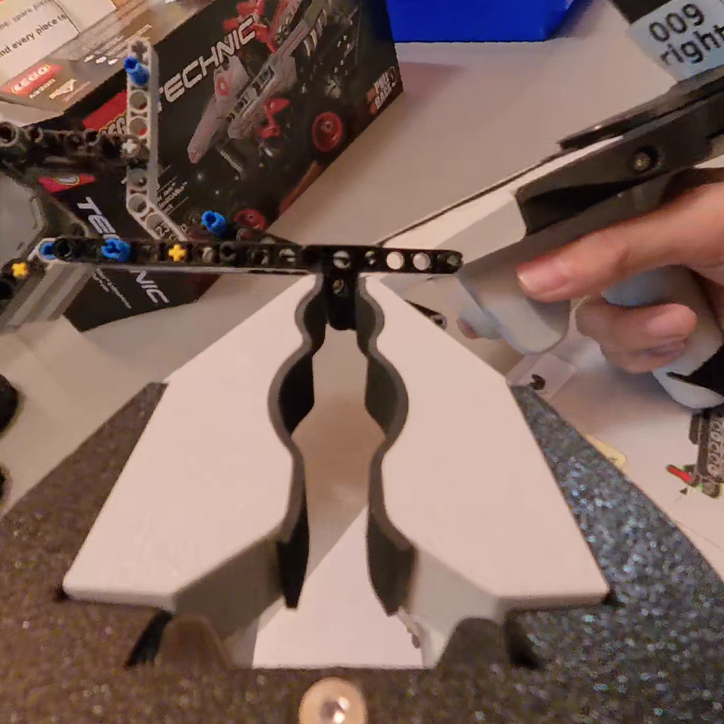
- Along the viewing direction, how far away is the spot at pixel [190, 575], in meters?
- 0.066 m
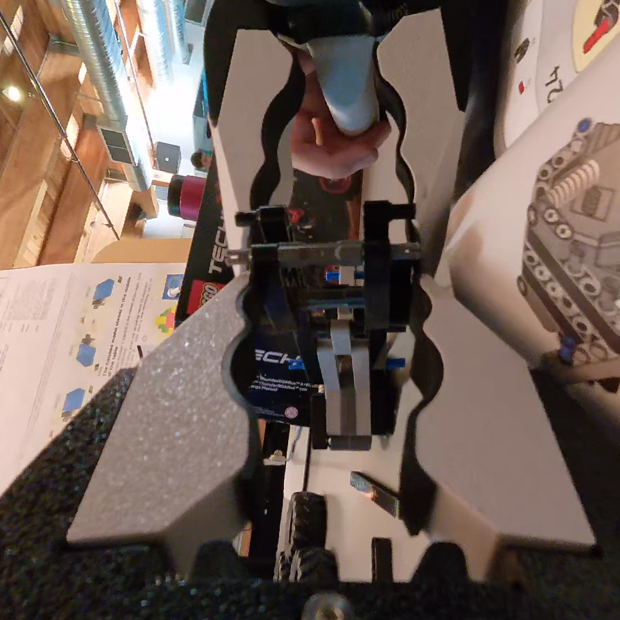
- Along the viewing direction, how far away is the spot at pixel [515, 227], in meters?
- 0.105 m
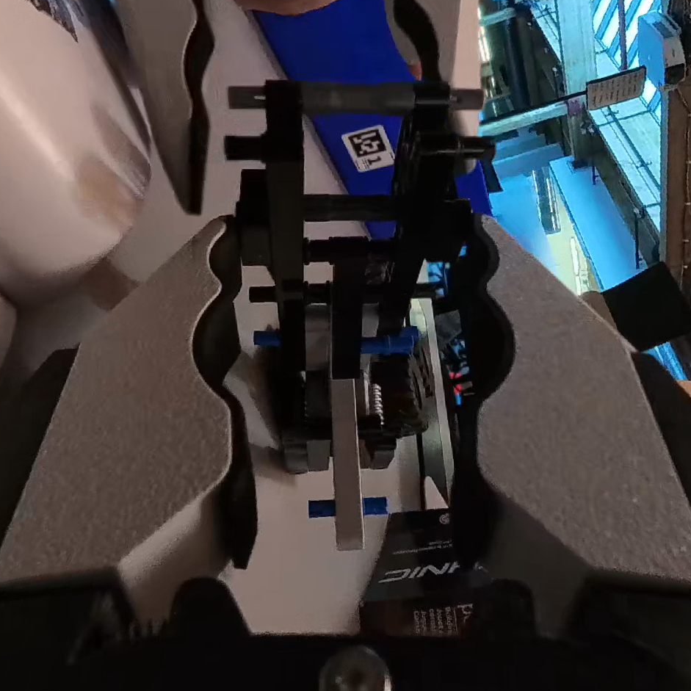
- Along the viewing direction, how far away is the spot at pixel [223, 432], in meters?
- 0.079 m
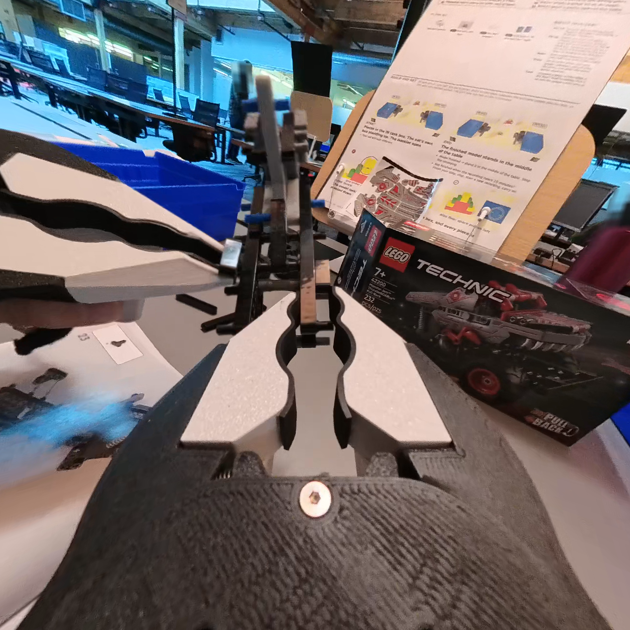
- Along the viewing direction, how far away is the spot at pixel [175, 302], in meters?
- 0.312 m
